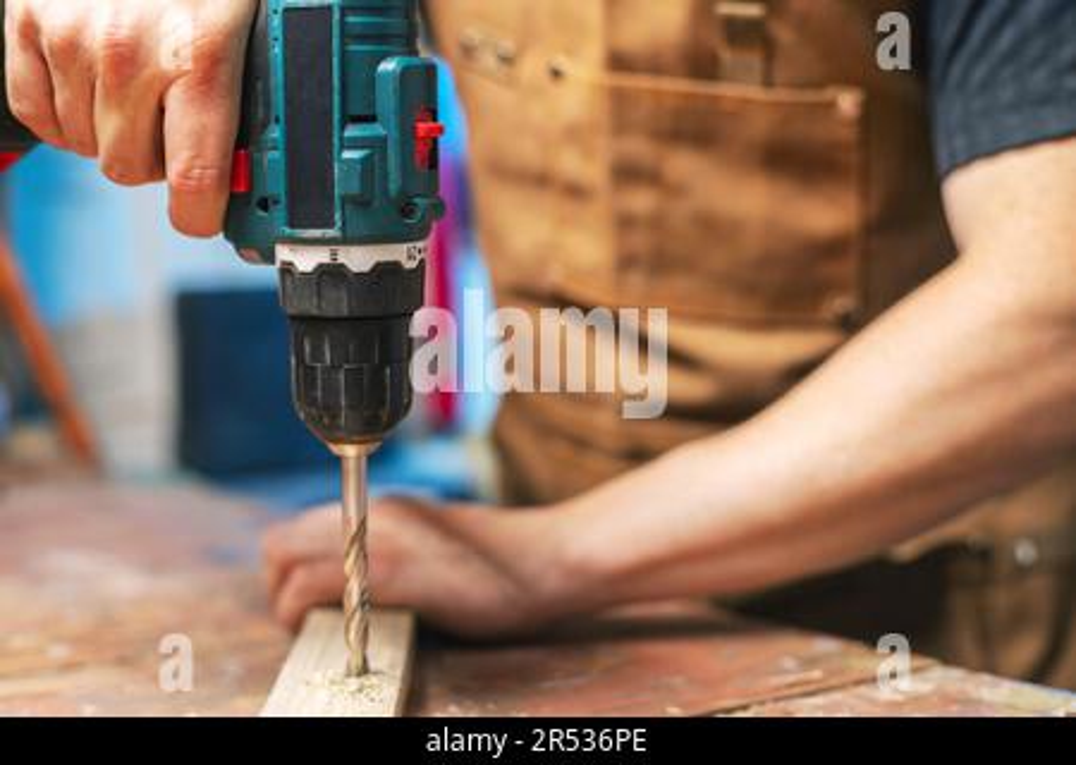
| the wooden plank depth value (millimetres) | 906 |
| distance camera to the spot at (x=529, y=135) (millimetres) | 1120 |
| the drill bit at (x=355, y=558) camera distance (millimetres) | 873 |
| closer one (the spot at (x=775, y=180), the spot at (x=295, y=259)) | spot at (x=295, y=259) |
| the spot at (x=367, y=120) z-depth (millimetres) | 822 |
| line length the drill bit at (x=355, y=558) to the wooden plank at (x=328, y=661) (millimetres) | 56 |
